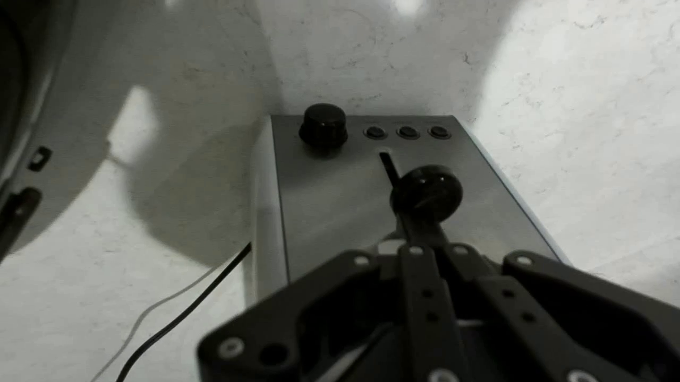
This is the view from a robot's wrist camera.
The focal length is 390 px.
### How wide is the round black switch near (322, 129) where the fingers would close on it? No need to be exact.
26 mm

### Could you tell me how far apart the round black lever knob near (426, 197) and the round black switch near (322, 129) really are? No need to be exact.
90 mm

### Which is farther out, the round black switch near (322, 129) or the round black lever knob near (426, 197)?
the round black switch

